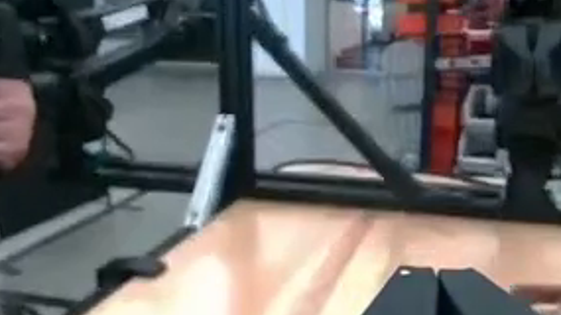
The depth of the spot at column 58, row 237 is 3.0 metres.
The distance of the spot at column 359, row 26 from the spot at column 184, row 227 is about 4.2 metres.
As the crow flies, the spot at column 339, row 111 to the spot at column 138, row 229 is 2.5 metres.
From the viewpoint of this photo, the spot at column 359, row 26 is 4.7 metres away.
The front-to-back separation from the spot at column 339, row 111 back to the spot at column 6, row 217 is 2.2 metres.
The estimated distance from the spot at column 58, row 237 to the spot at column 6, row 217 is 0.2 metres.
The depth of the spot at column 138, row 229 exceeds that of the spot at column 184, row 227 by 2.4 metres.
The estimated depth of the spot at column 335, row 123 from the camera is 0.8 metres.
